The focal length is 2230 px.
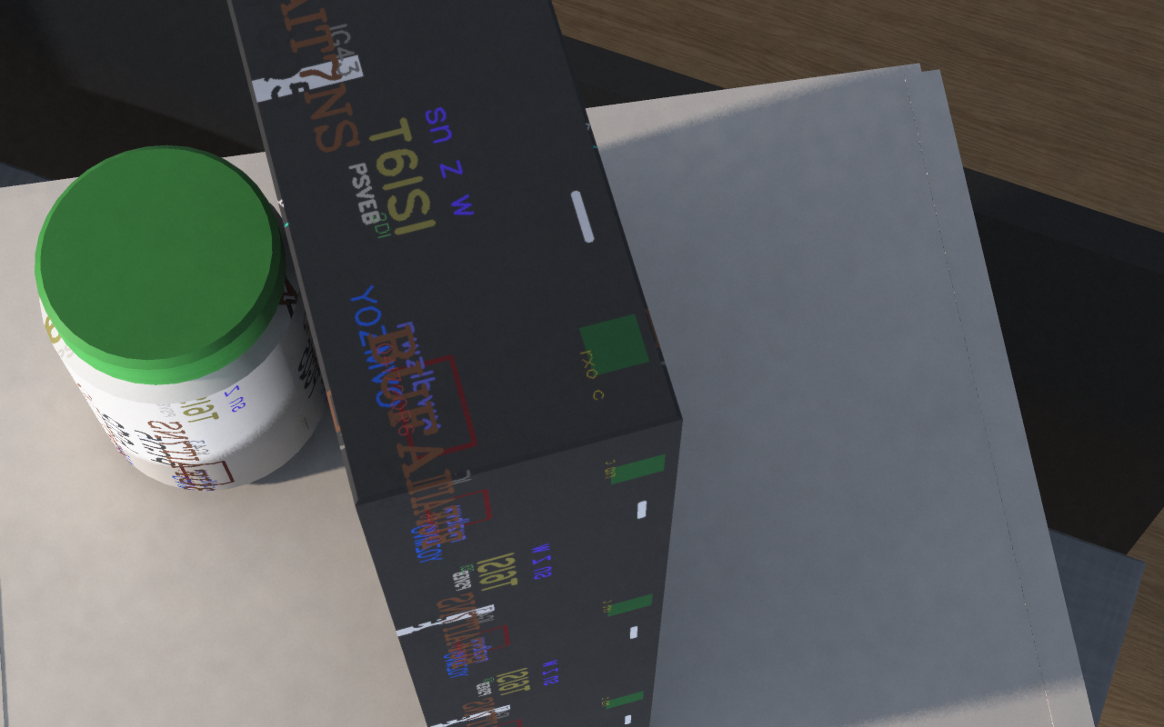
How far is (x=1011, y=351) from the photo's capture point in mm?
1130

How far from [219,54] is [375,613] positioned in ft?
1.858

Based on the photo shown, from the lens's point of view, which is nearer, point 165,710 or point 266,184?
point 165,710

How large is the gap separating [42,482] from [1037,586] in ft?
0.978

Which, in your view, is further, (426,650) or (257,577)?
(257,577)

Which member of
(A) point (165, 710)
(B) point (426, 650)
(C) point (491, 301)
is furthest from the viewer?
(A) point (165, 710)

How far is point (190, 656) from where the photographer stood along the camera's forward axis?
652 millimetres

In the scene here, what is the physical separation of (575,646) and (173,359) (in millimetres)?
144

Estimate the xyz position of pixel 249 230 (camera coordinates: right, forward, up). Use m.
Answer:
(-0.088, 0.591, 0.035)

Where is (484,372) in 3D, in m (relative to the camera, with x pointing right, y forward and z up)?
(-0.017, 0.380, -0.001)

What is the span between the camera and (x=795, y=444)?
2.213 ft

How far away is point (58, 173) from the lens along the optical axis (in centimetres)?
140.8

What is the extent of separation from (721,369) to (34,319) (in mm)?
213

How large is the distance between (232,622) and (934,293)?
23.6cm

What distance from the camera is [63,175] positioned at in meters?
1.410

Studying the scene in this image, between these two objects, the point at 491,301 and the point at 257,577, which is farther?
the point at 257,577

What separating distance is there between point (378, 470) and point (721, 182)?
0.350 metres

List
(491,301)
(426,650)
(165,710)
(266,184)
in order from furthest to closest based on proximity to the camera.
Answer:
(266,184)
(165,710)
(426,650)
(491,301)

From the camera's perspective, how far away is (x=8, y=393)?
2.237ft

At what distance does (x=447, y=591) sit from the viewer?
0.434m

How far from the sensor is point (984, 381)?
0.681m

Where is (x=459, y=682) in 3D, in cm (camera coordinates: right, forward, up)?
(-2.8, 50.4, -7.2)

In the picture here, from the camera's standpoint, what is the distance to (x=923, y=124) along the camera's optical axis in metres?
0.713
